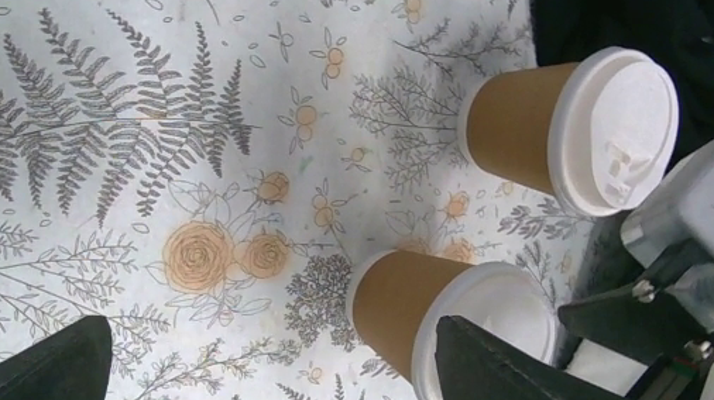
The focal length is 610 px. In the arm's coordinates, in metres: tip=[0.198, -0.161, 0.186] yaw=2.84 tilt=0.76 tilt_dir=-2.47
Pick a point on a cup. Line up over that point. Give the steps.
Cup: pixel (566, 126)
Where the gripper would land: (108, 198)
Gap right in the image ≈ 0.209 m
Gap up in the image ≈ 0.036 m
Image right, in the arm's axes = (cos(yaw), sin(yaw)) = (cos(2.84), sin(2.84)) = (-0.955, 0.297)
Image up, in the arm's axes = (-sin(yaw), cos(yaw)) = (-0.297, -0.955)
Move = gap right × image right + gap up × image up = 0.209 × (-0.955, 0.297) + 0.036 × (-0.297, -0.955) = (-0.210, 0.028) m
New position = tip + move = (0.198, -0.161) + (-0.210, 0.028) = (-0.012, -0.133) m
Distance to move = √((-0.210)² + 0.028²) = 0.212 m
Lined up already (within 0.02 m)? 0.212 ≥ 0.02, so no
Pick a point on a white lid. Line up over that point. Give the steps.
White lid: pixel (613, 135)
Where the gripper would land: (108, 198)
Gap right in the image ≈ 0.239 m
Gap up in the image ≈ 0.030 m
Image right, in the arm's axes = (cos(yaw), sin(yaw)) = (cos(2.84), sin(2.84)) = (-0.955, 0.297)
Image up, in the arm's axes = (-sin(yaw), cos(yaw)) = (-0.297, -0.955)
Move = gap right × image right + gap up × image up = 0.239 × (-0.955, 0.297) + 0.030 × (-0.297, -0.955) = (-0.237, 0.042) m
New position = tip + move = (0.198, -0.161) + (-0.237, 0.042) = (-0.039, -0.119) m
Distance to move = √((-0.237)² + 0.042²) = 0.241 m
Lined up already (within 0.02 m)? 0.241 ≥ 0.02, so no
